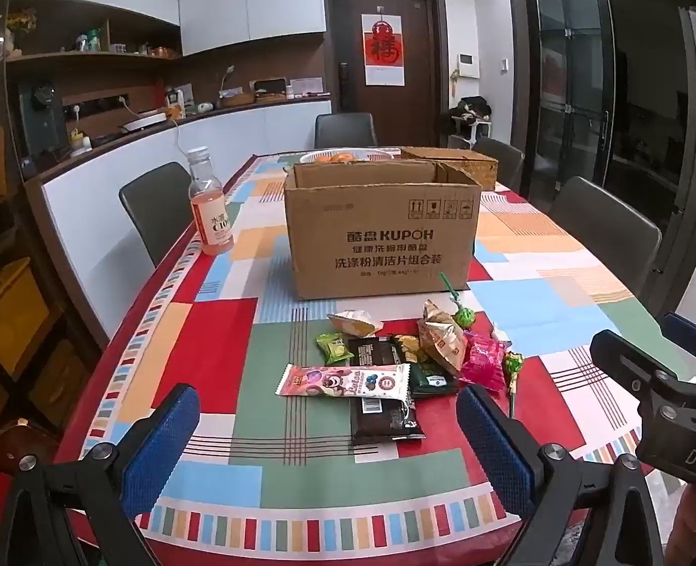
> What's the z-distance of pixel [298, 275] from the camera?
~38.2 centimeters
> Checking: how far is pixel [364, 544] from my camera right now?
~16.9 centimeters
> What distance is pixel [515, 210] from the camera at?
~68.8 centimeters
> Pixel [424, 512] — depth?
~18.8 centimeters
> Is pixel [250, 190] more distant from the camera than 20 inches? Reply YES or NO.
YES
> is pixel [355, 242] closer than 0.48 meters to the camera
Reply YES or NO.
YES
